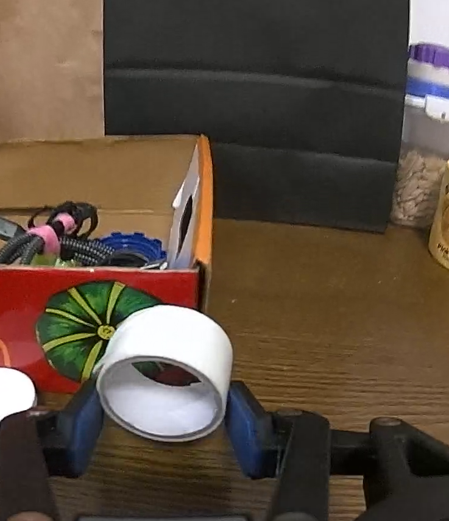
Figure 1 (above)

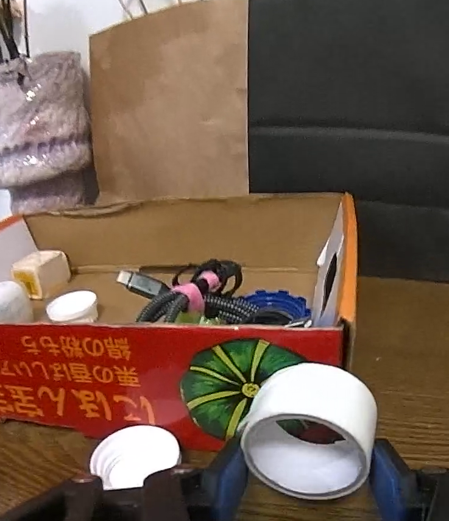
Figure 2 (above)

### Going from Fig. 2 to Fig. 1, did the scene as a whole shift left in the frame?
Yes

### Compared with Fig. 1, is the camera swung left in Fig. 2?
Yes

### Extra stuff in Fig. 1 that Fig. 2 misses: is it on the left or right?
Right

